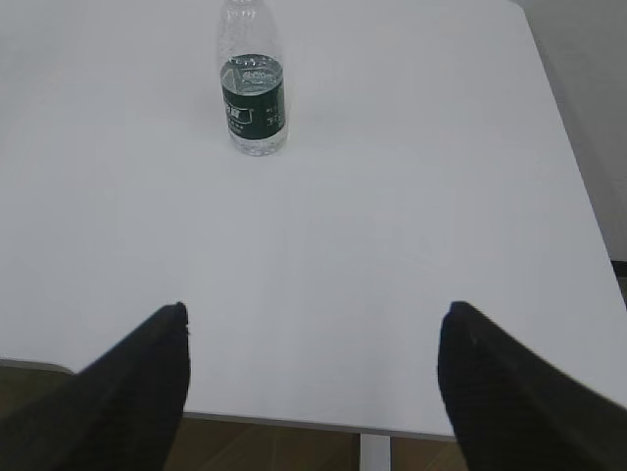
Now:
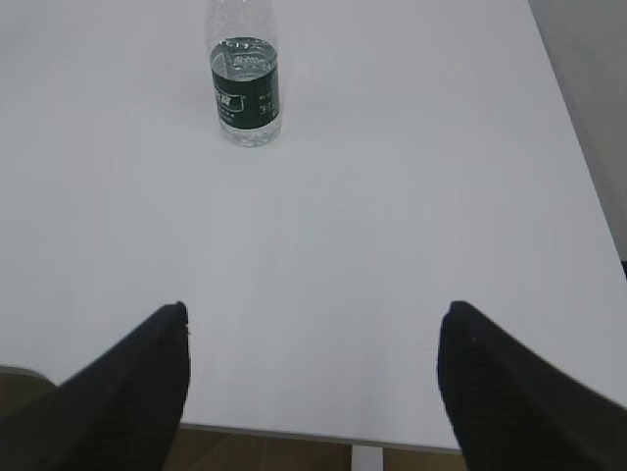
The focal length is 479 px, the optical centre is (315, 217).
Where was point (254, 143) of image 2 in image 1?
[261, 153]
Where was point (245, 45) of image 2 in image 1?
[253, 62]
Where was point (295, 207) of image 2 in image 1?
[301, 212]
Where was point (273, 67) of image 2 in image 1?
[279, 82]
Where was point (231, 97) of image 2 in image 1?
[240, 110]
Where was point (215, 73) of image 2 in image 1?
[224, 88]
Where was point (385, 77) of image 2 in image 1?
[386, 87]
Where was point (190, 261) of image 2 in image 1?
[204, 264]
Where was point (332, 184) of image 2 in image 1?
[336, 190]
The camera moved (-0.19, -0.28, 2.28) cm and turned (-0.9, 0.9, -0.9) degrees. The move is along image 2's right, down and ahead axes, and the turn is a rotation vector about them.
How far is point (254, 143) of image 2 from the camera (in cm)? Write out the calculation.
In image 1: (261, 153)
Lens distortion: small
Corrected for the turn = (261, 153) rotated by (0.9, -0.9, 0.9) degrees = (254, 144)
Shift in y = 144 - 143 = 1 px, too small to triangulate
Depth ≈ 42.5 cm
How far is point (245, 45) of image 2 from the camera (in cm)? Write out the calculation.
In image 1: (253, 62)
Lens distortion: small
Corrected for the turn = (253, 62) rotated by (0.9, -0.9, 0.9) degrees = (248, 52)
Shift in y = 52 - 45 = 7 px, too small to triangulate
Depth ≈ 35.8 cm
